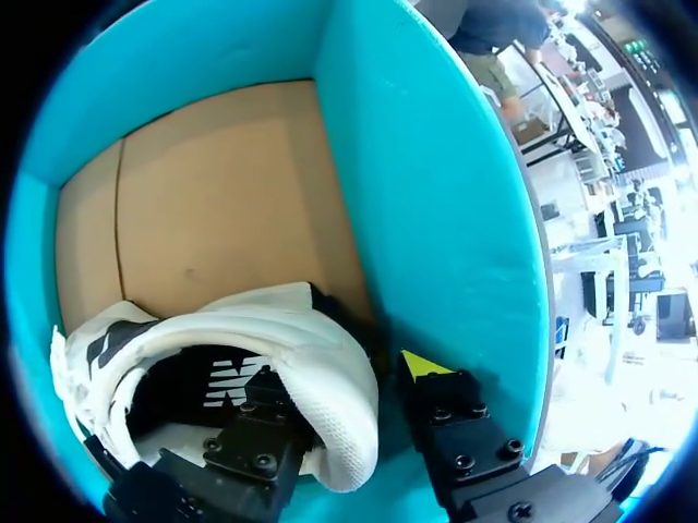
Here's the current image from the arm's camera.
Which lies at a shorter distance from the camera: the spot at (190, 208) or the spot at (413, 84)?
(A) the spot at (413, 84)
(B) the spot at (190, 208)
(A)
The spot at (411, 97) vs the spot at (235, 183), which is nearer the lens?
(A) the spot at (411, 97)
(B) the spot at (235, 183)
(A)
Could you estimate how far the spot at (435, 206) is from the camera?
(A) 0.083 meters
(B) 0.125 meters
(A)
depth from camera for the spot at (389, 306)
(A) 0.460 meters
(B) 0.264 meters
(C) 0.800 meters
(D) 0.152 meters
(D)
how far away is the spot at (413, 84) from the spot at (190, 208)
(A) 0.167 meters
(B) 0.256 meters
(A)
